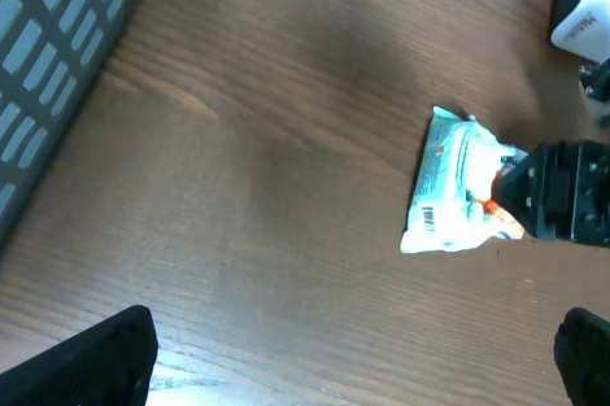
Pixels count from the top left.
(1) What's the distance from the claw tips to the barcode?
Solution: around 251 millimetres
